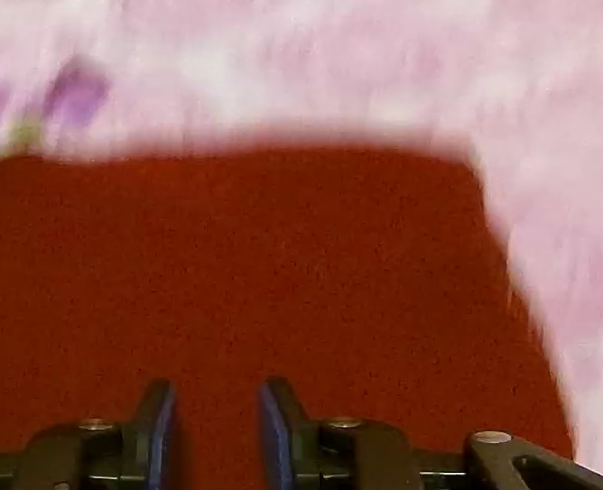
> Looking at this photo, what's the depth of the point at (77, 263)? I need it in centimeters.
21 cm
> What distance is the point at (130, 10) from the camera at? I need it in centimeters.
40 cm
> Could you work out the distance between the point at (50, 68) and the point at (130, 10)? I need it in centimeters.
7 cm
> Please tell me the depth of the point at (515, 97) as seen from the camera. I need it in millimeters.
327 mm
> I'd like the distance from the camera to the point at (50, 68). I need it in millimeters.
373 mm
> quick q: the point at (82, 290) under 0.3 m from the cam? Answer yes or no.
Yes
